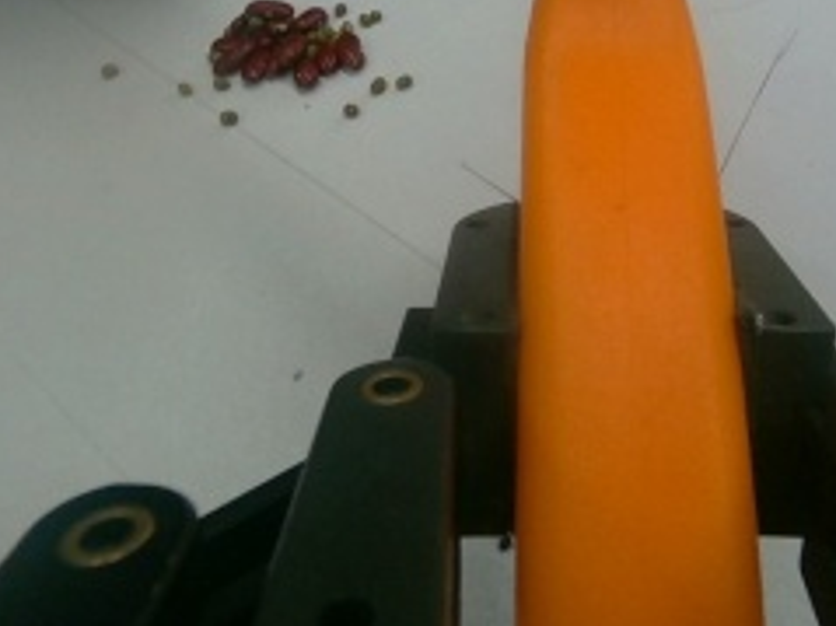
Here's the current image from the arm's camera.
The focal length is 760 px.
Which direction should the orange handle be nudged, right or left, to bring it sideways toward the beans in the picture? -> Left.
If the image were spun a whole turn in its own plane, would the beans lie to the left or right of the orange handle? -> Left.
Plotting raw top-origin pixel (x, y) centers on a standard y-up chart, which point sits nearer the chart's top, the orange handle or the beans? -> The orange handle.
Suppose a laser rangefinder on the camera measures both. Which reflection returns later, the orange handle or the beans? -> The beans.
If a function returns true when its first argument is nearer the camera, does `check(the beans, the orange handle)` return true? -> No.
